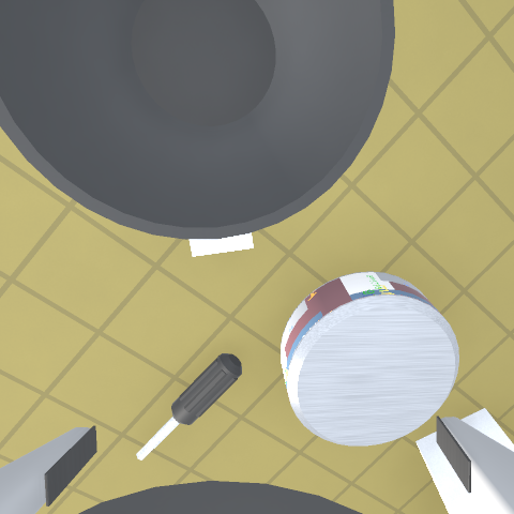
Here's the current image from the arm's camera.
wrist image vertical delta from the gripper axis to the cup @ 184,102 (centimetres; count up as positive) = +11.0
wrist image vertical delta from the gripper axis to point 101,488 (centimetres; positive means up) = -8.4
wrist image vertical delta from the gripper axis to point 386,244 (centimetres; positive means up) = +5.1
